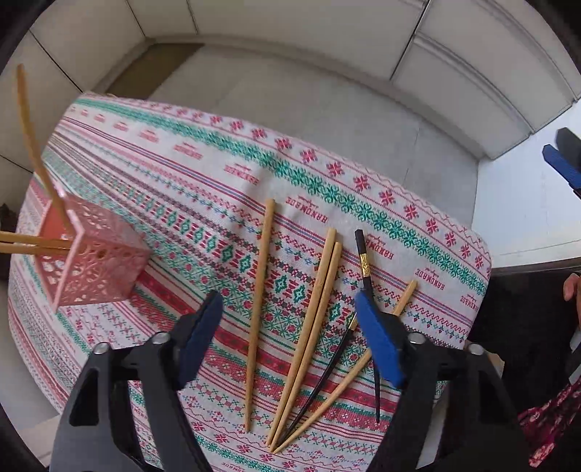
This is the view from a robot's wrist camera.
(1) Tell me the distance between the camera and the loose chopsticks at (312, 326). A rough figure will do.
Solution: Roughly 0.17 meters.
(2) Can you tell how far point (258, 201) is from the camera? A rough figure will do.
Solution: Roughly 0.19 meters.
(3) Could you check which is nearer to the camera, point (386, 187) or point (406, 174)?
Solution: Point (386, 187).
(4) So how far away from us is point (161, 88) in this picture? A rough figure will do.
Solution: Roughly 0.58 meters.
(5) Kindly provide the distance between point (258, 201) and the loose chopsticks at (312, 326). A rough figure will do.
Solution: Roughly 0.11 meters.
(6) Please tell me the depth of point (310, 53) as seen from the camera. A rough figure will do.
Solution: Roughly 0.52 meters.
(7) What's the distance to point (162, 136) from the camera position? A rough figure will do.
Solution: Roughly 0.20 meters.
